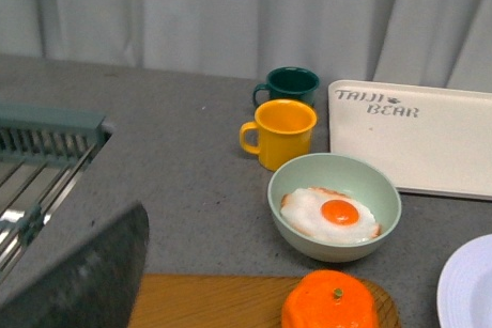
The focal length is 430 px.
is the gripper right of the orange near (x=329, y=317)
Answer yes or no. No.
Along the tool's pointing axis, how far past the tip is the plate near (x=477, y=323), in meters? About 0.15 m.
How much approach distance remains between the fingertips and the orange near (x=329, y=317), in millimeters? About 116 mm.
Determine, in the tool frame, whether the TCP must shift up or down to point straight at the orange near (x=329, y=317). Down.
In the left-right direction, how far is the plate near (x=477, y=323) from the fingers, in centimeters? Right: 16 cm.
